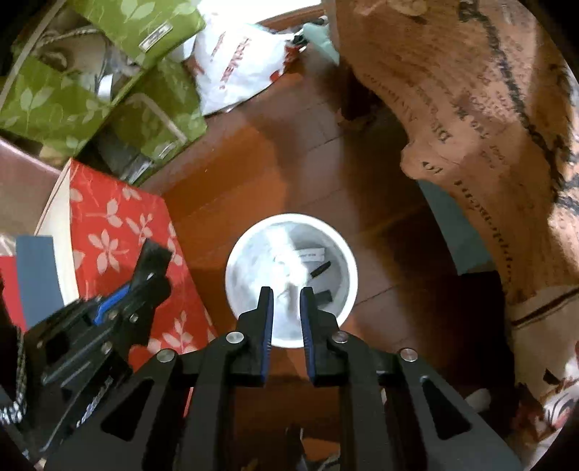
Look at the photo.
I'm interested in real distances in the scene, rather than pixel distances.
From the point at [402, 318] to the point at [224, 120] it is 27.6 in.
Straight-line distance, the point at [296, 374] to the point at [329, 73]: 32.6 in.
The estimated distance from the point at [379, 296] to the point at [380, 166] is 11.5 in.
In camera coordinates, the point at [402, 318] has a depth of 16.2 in.
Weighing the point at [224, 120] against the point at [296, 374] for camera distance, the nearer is the point at [296, 374].
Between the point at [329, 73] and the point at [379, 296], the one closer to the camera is the point at [379, 296].
